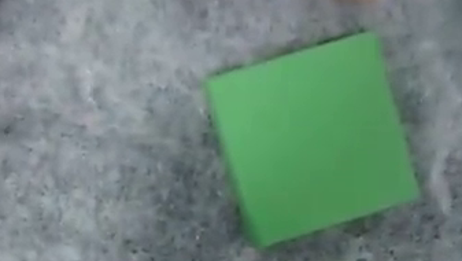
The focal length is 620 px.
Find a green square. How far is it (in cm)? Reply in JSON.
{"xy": [307, 122], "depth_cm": 12.3}
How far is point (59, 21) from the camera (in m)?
0.128
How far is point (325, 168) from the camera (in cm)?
12.4
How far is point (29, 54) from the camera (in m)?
0.128
